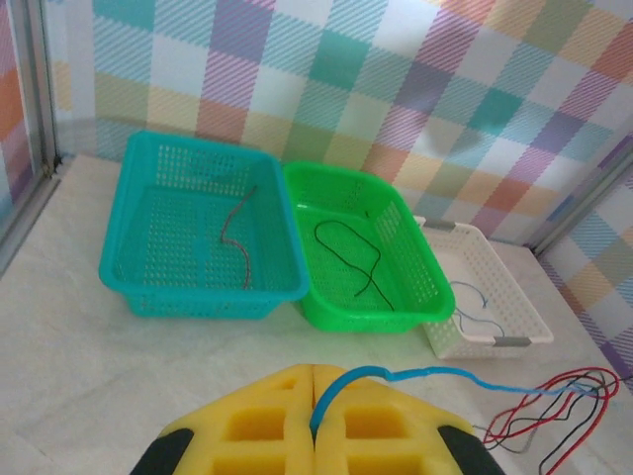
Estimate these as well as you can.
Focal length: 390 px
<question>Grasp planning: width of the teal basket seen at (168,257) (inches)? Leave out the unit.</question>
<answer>10.3</answer>
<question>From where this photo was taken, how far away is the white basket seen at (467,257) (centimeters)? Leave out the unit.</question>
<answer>87.1</answer>
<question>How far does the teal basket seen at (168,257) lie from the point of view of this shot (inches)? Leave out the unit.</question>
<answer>24.2</answer>
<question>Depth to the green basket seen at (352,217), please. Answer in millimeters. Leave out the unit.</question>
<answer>862</answer>
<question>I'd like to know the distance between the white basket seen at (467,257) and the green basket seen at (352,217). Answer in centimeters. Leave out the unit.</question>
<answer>27.5</answer>
